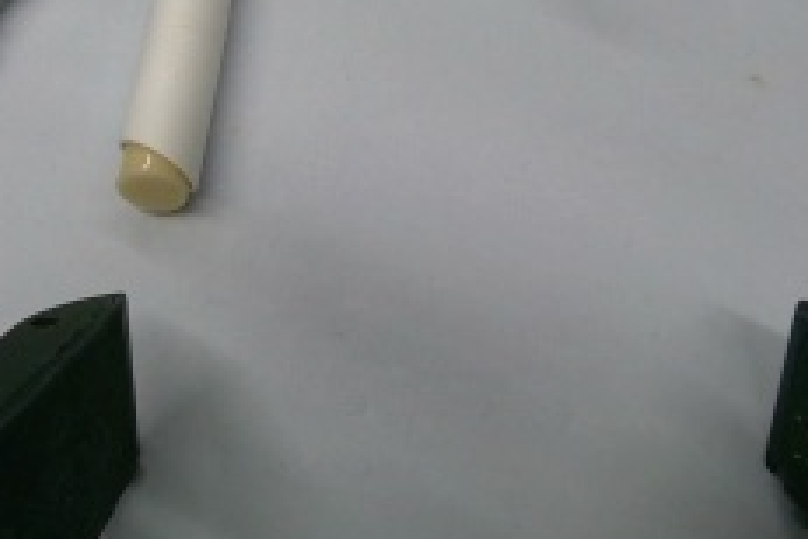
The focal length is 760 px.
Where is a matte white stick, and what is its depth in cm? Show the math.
Position in the image: (187, 22)
Edge pixels: (152, 26), (224, 40)
Span in pixels = √((224 − 152)² + (40 − 26)²) = 73 px
Real span ≈ 1.1 cm
Depth = focal length × real span / span in pixels = 760 × 1.1 / 73 = 11.5 cm
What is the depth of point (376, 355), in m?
0.107
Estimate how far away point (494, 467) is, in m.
0.100
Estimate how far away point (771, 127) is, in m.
0.127
